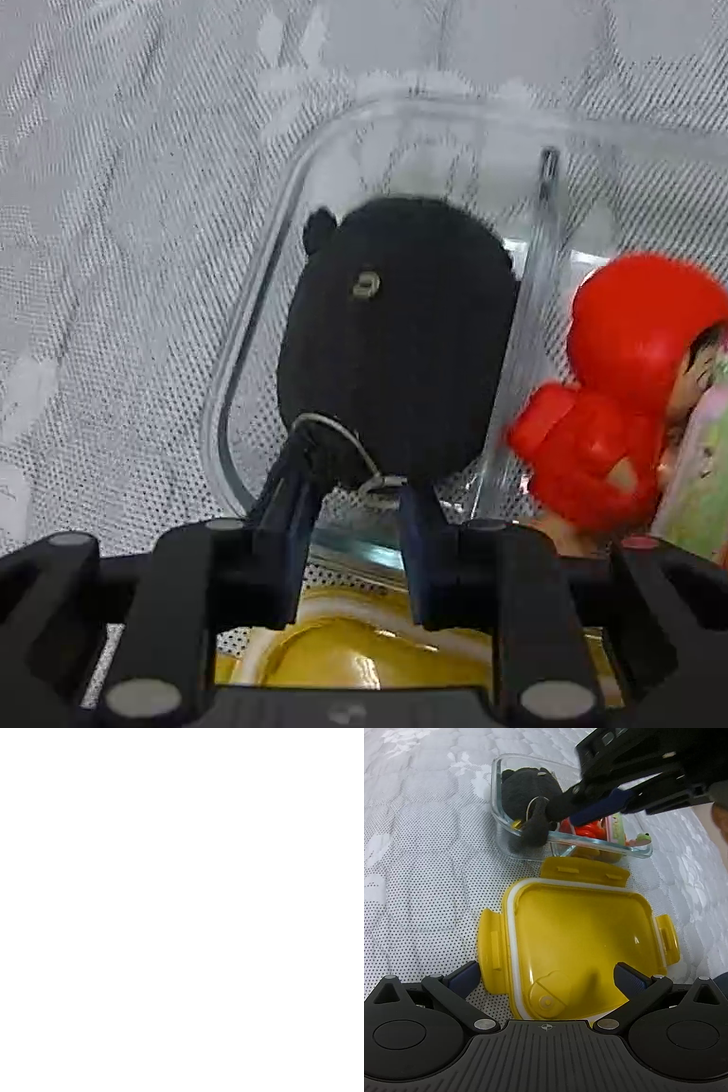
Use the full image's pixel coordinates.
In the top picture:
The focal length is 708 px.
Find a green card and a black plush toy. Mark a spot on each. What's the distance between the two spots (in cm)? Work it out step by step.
Green card: at (727, 448), depth: about 16.0 cm
Black plush toy: at (397, 335), depth: about 18.4 cm
Offset across the image: about 8.9 cm
Depth offset = 18.4 - 16.0 = 2.4 cm
Total distance = sqrt(offset across the image^2 + depth offset^2) = sqrt(8.9^2 + 2.4^2) = 9.2 cm
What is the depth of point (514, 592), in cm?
7.9
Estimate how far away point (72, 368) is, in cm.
27.7
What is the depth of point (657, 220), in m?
0.24
